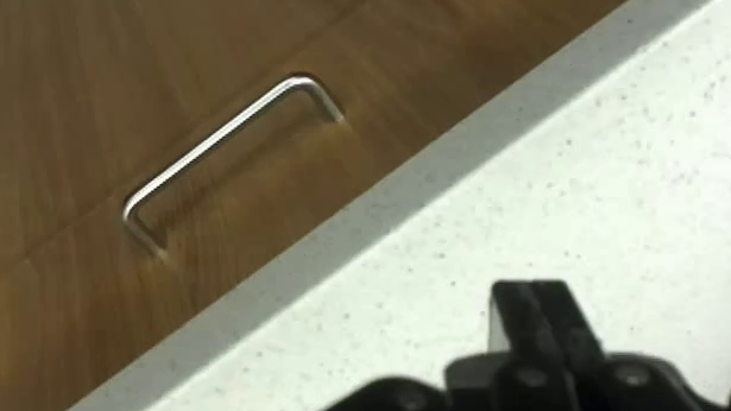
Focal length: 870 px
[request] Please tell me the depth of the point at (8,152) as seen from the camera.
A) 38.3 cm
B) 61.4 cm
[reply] B
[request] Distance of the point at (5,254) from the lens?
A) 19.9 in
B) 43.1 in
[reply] A
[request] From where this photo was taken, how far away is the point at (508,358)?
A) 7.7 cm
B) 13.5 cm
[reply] B
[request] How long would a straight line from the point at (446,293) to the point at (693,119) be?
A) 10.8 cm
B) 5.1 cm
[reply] A
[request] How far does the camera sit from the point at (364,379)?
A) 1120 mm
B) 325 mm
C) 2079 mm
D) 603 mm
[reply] B
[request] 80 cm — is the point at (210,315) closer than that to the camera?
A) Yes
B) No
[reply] A
